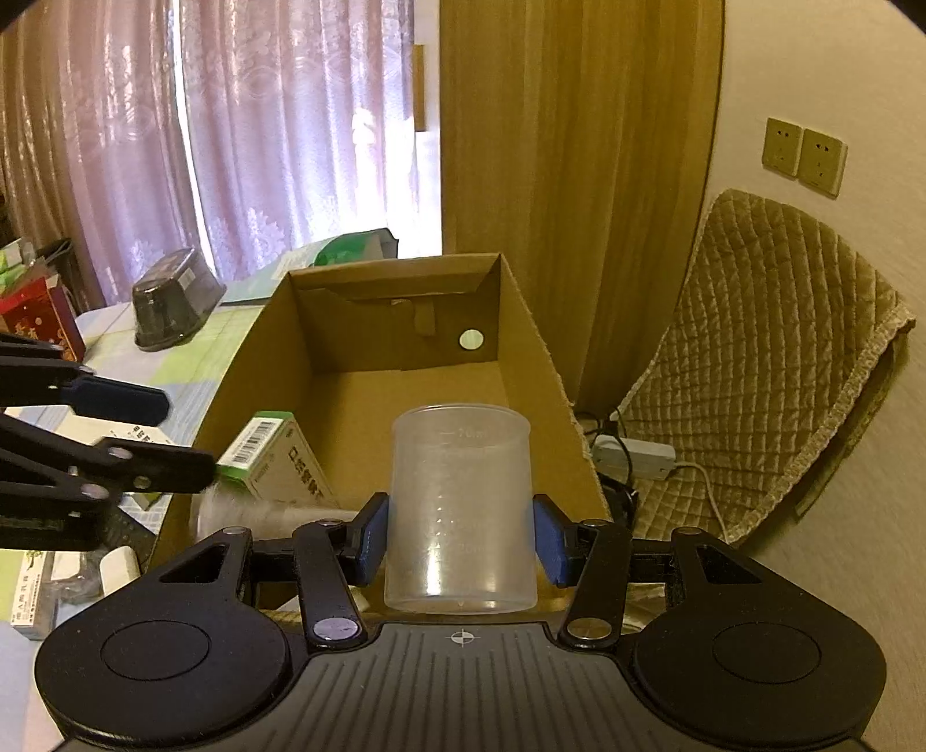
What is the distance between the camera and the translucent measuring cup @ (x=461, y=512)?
It's 12.6 centimetres away.

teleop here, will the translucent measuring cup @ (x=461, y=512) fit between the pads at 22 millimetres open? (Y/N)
N

